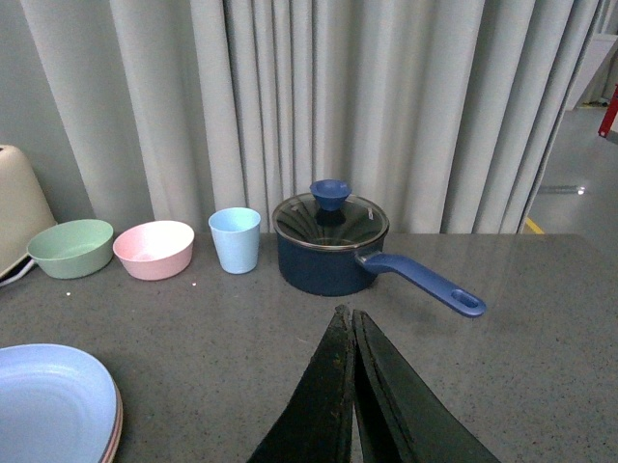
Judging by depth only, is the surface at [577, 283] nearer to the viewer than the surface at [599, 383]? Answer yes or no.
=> No
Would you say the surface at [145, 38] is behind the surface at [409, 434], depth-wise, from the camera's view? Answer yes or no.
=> Yes
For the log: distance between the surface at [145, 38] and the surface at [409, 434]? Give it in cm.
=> 60.6 cm
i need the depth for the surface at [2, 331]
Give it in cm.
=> 48.6 cm
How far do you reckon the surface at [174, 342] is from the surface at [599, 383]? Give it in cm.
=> 49.1 cm
